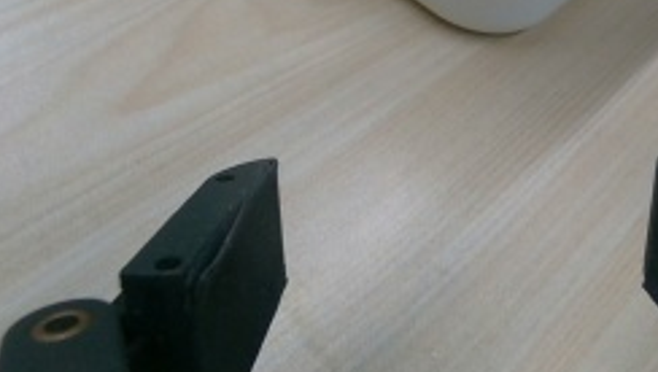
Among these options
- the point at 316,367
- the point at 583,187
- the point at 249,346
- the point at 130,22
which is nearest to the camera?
the point at 249,346

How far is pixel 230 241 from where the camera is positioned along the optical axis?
3.14 inches

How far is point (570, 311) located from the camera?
0.16 meters

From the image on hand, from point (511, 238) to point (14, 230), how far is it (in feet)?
0.44

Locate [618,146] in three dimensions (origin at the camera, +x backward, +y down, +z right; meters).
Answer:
(-0.190, -0.013, 0.101)

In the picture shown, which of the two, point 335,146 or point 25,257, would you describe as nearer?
point 25,257

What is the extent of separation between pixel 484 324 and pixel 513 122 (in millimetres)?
73

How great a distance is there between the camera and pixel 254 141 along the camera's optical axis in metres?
0.18

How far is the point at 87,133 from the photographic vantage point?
7.13 inches

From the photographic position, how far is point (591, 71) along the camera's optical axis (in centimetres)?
20.8

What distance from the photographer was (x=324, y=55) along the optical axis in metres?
0.20

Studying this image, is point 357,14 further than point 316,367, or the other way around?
point 357,14

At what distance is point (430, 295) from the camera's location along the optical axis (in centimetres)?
16.1

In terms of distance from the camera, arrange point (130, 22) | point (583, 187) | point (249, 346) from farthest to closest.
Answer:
point (130, 22), point (583, 187), point (249, 346)

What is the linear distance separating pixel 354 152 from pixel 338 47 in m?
0.04

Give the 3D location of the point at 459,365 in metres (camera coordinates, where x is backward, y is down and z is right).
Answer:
(-0.151, 0.047, 0.034)

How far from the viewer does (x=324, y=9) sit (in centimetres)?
21.4

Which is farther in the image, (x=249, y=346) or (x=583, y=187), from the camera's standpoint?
(x=583, y=187)

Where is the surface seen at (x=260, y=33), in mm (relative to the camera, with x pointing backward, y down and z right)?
(-205, -53, -23)

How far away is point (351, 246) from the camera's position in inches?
6.56

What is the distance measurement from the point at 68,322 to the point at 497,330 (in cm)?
11.5

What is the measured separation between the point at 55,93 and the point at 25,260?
0.05 meters
